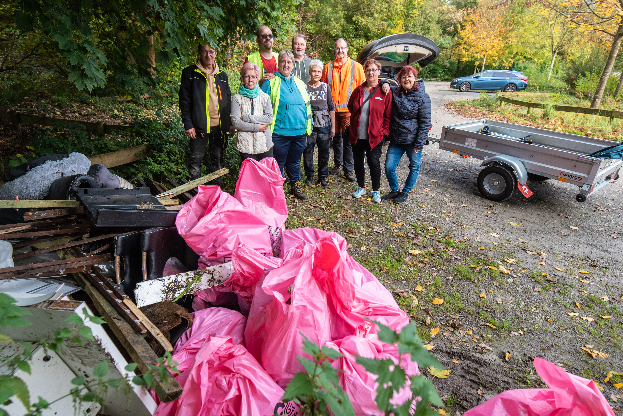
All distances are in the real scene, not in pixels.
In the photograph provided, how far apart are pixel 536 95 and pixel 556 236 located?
1465cm

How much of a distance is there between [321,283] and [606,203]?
6011 mm

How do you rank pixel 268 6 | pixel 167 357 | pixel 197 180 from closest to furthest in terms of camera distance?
pixel 167 357, pixel 197 180, pixel 268 6

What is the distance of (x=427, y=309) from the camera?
302 cm

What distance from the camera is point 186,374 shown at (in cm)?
169

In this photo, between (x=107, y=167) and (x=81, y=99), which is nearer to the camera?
(x=107, y=167)

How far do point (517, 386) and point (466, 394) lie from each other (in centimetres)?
39

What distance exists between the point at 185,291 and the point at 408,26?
3025 cm

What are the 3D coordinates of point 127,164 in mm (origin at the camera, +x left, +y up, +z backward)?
(2850, 678, -5004)

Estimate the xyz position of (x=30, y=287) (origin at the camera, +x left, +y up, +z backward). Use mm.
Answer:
(1697, -481, -1950)

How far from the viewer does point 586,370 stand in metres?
2.44

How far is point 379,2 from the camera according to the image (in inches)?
756

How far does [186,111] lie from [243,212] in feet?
7.61

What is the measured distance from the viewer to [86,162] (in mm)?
3316

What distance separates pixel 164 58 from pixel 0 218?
2345 mm

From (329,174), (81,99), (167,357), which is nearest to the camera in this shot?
(167,357)

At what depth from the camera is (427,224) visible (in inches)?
181

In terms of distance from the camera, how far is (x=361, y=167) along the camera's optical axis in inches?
206

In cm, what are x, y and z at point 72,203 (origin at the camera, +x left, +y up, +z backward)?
(197, 4, -266)

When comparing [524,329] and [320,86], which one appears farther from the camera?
[320,86]

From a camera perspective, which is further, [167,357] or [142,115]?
[142,115]

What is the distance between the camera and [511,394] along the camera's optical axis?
148 centimetres

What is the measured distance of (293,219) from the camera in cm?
452
